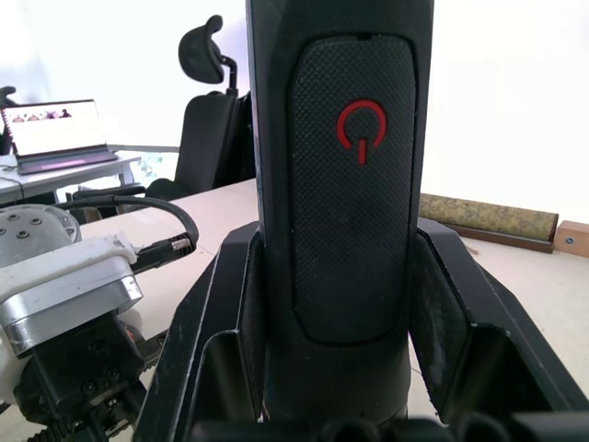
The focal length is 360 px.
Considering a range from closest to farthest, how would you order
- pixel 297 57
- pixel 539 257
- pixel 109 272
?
pixel 297 57
pixel 109 272
pixel 539 257

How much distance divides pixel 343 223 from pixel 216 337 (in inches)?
1.22

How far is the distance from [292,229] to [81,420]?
0.445 ft

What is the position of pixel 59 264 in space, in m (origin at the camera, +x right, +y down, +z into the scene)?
(-0.079, 0.016, 0.122)

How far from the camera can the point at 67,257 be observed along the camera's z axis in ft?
0.408

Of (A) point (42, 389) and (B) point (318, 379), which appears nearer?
(B) point (318, 379)

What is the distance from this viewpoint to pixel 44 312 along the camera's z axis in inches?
4.66

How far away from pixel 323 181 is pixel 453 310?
0.032 metres

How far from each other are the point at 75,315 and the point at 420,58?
0.130 metres

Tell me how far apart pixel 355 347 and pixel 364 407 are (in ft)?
0.058

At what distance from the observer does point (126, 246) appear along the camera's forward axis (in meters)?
0.137

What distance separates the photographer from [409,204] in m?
0.072

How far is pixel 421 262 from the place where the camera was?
0.247 feet

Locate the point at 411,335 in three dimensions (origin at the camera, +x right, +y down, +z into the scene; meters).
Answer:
(0.027, 0.027, 0.081)

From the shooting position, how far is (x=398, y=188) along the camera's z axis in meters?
0.070

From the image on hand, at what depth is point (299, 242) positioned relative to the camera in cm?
7.3

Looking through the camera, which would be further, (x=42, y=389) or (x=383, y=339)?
(x=42, y=389)

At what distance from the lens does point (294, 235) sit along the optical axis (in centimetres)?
7.2

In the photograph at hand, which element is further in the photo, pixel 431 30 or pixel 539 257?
pixel 539 257

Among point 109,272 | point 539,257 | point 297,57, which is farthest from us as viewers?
point 539,257

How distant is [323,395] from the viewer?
0.273ft

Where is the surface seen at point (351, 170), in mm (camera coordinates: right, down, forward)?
(11, -9, 67)

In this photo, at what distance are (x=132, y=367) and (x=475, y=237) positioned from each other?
53.3cm
